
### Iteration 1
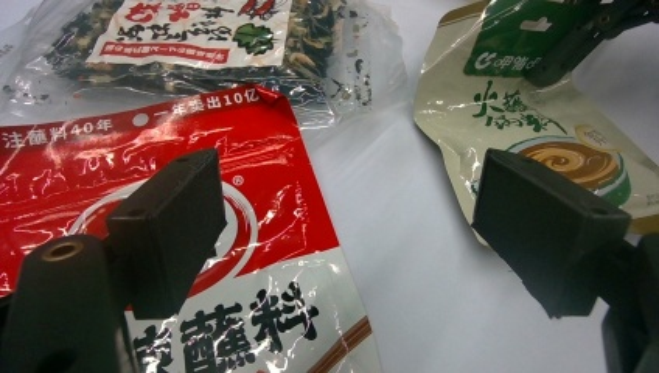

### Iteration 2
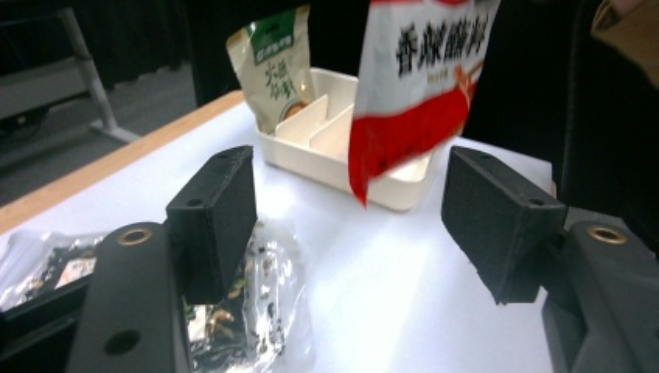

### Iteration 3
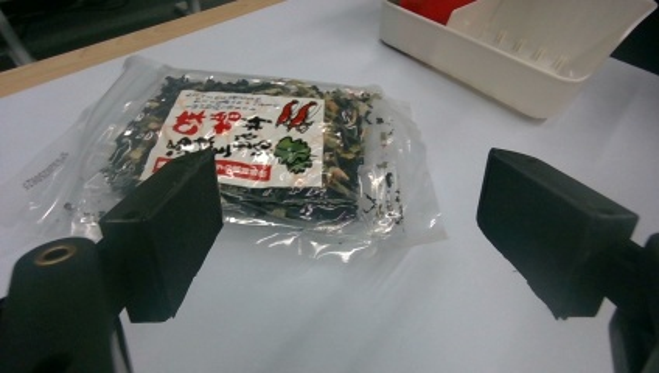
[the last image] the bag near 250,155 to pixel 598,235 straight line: 20.3 centimeters
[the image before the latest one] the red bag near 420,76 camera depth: 22.6 centimeters
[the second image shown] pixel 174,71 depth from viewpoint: 249.7 centimeters
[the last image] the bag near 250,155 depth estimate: 23.5 centimeters
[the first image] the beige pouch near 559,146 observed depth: 19.4 centimeters
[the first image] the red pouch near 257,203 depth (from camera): 17.0 centimeters
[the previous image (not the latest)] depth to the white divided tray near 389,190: 37.4 centimeters
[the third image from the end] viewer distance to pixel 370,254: 16.5 centimeters
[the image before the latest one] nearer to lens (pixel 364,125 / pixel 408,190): pixel 364,125
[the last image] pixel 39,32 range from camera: 151.5 centimeters
